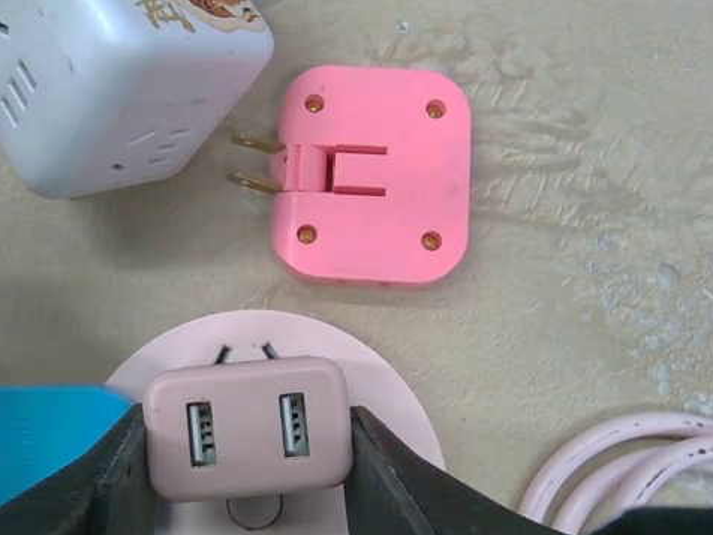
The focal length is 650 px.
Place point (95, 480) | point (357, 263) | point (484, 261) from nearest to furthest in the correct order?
point (95, 480)
point (357, 263)
point (484, 261)

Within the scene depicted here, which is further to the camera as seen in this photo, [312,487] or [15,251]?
[15,251]

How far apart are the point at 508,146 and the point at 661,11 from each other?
68mm

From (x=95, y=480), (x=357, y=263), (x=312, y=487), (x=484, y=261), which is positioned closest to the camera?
(x=95, y=480)

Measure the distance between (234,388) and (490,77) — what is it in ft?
0.478

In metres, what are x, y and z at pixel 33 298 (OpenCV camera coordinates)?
(-0.102, 0.010, 0.193)

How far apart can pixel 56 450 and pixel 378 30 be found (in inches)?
6.39

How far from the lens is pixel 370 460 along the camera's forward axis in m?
0.113

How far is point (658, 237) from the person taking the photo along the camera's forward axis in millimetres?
216

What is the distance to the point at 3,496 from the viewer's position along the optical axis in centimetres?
13.4

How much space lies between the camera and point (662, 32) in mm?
229

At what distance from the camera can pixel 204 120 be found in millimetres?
178

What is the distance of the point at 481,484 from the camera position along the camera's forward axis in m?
0.197

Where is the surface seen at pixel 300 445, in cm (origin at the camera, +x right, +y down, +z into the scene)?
(-1.1, 3.4, 12.1)

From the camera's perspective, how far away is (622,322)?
21.0 centimetres

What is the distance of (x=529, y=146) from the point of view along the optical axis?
0.714 feet

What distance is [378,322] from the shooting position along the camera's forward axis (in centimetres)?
20.2

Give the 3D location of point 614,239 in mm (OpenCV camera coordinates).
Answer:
(79, -8, 215)

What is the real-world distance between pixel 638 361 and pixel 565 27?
0.358ft

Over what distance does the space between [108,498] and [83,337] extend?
11.6cm

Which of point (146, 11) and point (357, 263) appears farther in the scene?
point (357, 263)

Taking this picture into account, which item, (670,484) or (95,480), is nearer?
(95,480)
